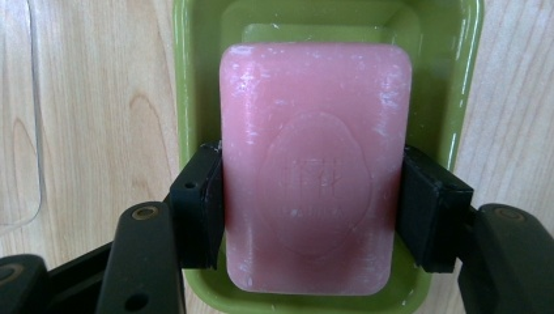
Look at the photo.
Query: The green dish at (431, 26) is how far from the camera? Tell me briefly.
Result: 3.7 inches, roughly.
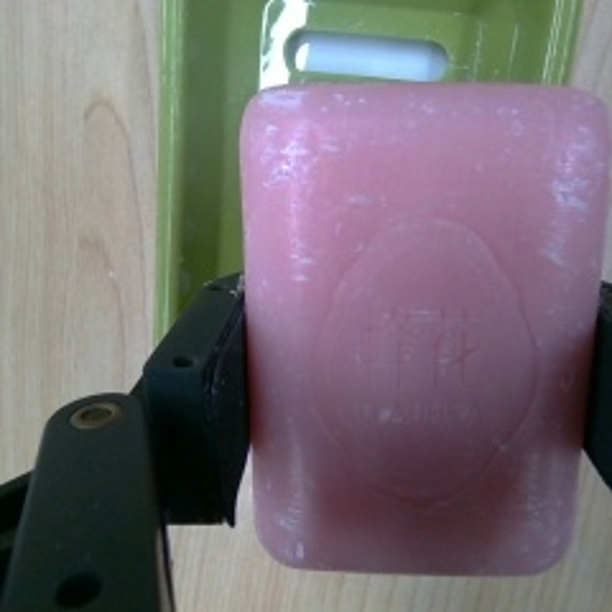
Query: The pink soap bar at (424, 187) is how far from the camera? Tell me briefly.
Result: 2.7 inches, roughly.
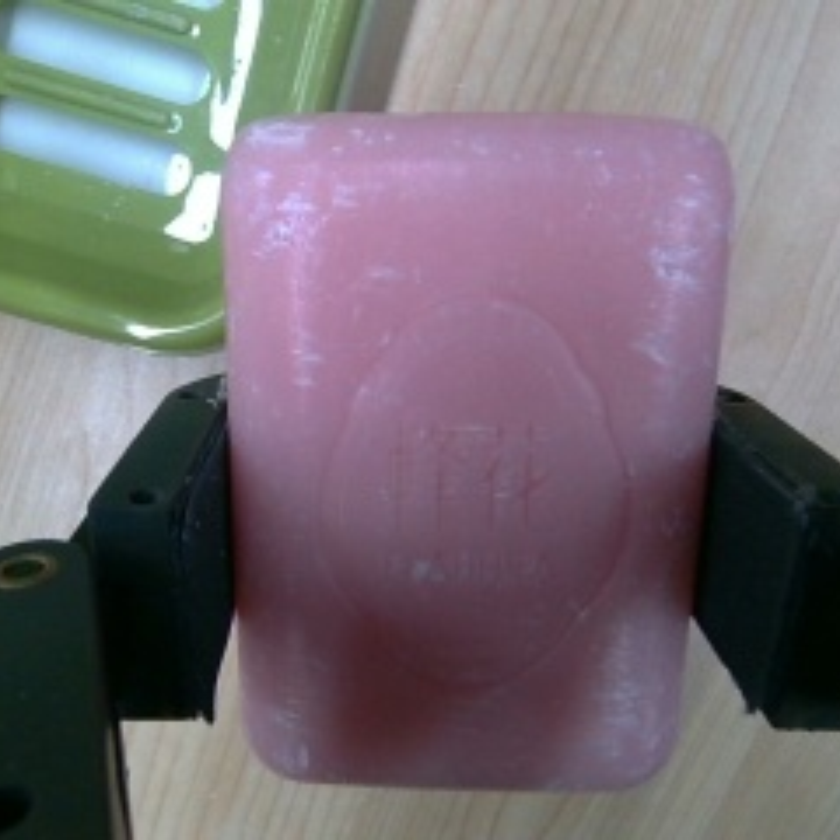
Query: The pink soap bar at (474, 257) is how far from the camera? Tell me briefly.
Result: 2.8 inches, roughly.
